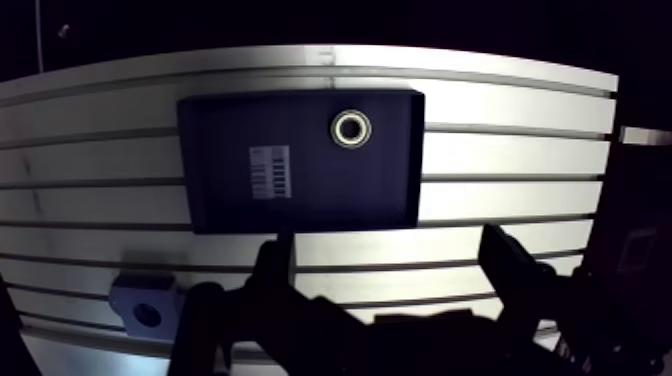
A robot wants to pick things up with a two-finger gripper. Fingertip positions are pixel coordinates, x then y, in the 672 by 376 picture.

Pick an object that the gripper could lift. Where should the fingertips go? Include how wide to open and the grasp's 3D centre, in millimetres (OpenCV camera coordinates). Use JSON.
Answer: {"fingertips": [[394, 188], [427, 214]], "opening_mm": 45, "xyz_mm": [86, 10, 359]}

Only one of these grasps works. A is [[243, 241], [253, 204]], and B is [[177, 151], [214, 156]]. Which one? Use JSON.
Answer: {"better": "B", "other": "off_balance"}

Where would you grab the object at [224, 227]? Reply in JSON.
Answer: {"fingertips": [[178, 162], [215, 162]]}

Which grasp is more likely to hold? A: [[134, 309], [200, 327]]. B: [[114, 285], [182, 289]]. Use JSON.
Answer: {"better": "B", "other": "finger_hits_object"}

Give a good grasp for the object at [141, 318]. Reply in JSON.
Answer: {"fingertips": [[144, 273], [172, 333]]}

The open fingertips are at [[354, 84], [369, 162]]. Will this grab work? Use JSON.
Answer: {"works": false, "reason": "blocked"}

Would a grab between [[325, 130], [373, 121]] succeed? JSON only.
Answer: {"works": true}

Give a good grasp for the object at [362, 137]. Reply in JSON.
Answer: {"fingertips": [[322, 142], [376, 111]]}

